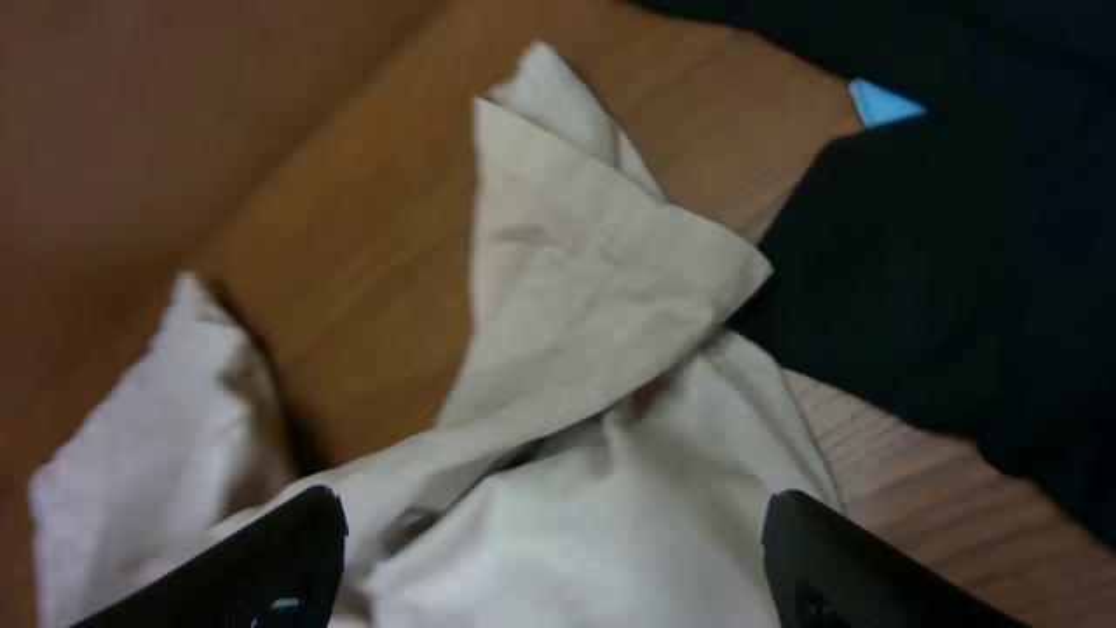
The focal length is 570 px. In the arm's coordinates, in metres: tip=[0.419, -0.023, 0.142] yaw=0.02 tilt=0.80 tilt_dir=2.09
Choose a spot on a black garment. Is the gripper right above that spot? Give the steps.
Black garment: at (935, 304)
Spot straight below the gripper: (724, 482)
Error right in the picture ≈ 0.081 m
Error up in the picture ≈ 0.063 m
Picture right, in the arm's axes = (cos(yaw), sin(yaw)) = (cos(0.02), sin(0.02)) = (1.000, 0.020)
Picture up, in the arm's axes = (-sin(yaw), cos(yaw)) = (-0.020, 1.000)
Move = error right · picture right + error up · picture up = 0.081 · (1.000, 0.020) + 0.063 · (-0.020, 1.000) = (0.080, 0.065) m
Goal = tip + move = (0.419, -0.023) + (0.080, 0.065) = (0.499, 0.042) m
Length of the move = √(0.080² + 0.065²) = 0.103 m
Lined up (within 0.02 m)? 0.103 ≥ 0.02, so no
